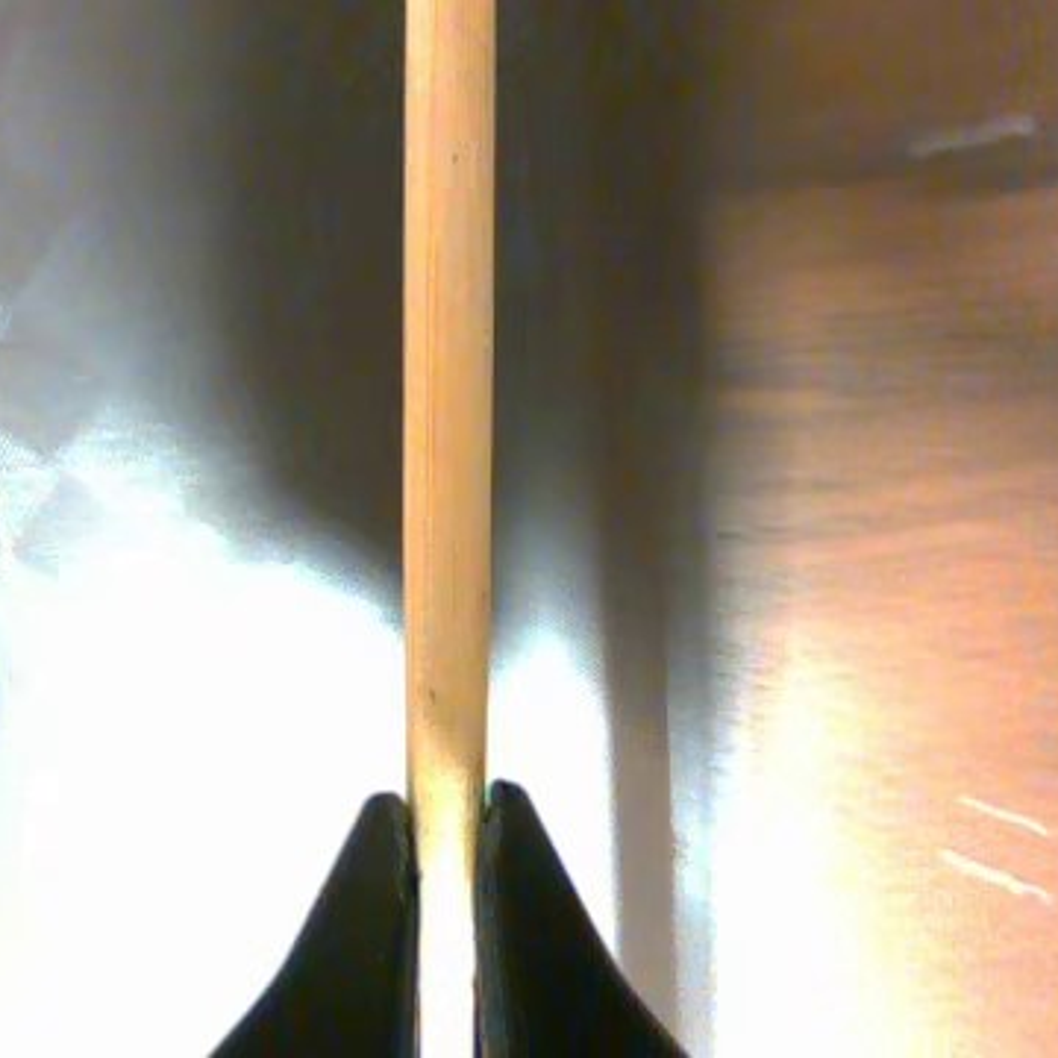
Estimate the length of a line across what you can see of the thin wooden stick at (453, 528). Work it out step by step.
Actual span ≈ 1.0 cm
Edge pixels: (404, 528), (489, 529)
Apparent span = √((489 - 404)² + (529 - 528)²) = 85 px
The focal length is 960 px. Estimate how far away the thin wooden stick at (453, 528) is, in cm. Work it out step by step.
Depth = focal length · actual span / apparent span = 960 · 1.0 / 85 = 11.3 cm
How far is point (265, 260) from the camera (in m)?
0.104
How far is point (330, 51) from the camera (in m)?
0.096
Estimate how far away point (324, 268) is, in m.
0.104
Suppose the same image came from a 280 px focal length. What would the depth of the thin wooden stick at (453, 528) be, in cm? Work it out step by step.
Depth = focal length · actual span / apparent span = 280 · 1.0 / 85 = 3.3 cm
